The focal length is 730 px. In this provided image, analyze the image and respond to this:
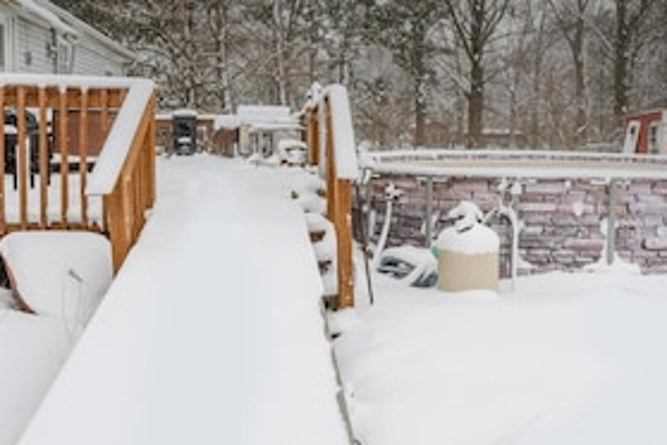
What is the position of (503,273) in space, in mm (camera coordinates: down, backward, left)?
(414, -5806, -1377)

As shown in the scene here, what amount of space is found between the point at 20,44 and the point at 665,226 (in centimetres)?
1155

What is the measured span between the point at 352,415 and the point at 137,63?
58.1ft

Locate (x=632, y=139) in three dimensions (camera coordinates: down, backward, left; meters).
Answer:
(-1.60, -13.46, -5.85)

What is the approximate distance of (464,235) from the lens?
498 centimetres

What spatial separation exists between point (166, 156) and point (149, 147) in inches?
244

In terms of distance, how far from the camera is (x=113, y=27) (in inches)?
742

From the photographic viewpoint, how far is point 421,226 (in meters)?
6.05

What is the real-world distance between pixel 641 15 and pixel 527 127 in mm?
4155

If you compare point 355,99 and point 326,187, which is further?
point 355,99

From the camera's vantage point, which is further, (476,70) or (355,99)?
(355,99)

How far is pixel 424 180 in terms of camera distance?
600 cm

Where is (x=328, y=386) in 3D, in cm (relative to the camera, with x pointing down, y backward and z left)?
(53, -248, 0)

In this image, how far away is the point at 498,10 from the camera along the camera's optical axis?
15838 mm

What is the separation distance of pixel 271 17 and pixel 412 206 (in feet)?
41.9

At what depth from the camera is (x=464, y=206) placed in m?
5.11

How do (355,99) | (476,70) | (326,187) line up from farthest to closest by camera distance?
(355,99), (476,70), (326,187)

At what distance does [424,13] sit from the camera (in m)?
16.7

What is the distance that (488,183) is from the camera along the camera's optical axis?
570 cm

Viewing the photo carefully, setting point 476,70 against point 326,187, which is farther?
point 476,70

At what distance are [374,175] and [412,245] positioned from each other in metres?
0.77

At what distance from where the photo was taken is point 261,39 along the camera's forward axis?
58.3ft

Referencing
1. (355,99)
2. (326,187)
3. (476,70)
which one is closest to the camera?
(326,187)
